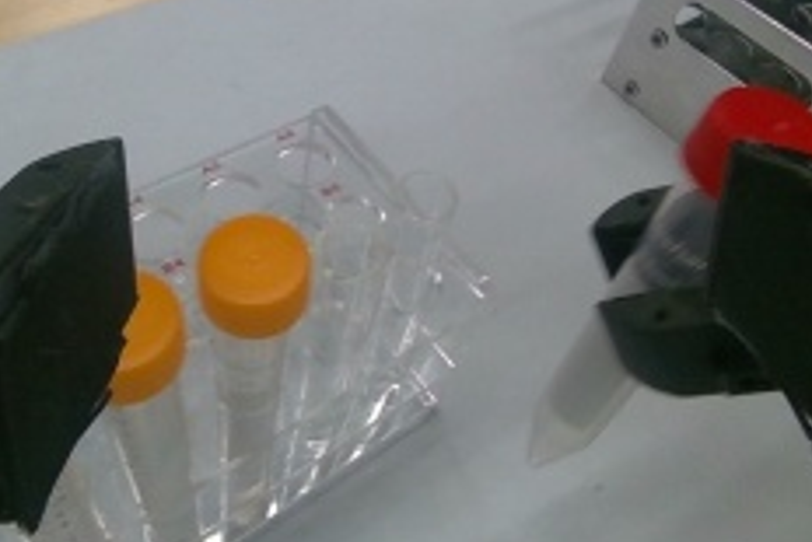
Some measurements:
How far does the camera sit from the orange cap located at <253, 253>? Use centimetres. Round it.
14

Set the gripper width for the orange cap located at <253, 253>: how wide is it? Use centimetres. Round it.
2

